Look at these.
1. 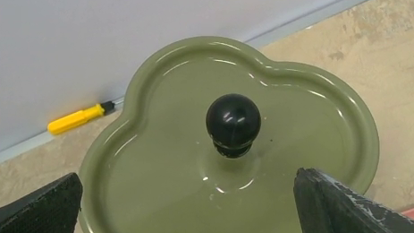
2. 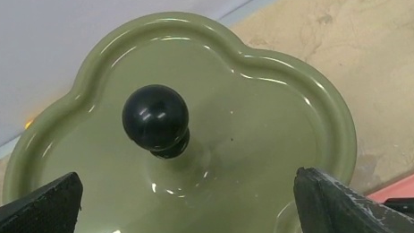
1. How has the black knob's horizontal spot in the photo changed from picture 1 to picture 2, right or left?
left
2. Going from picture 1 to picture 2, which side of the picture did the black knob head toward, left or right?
left
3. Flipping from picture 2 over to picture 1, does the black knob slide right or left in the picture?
right
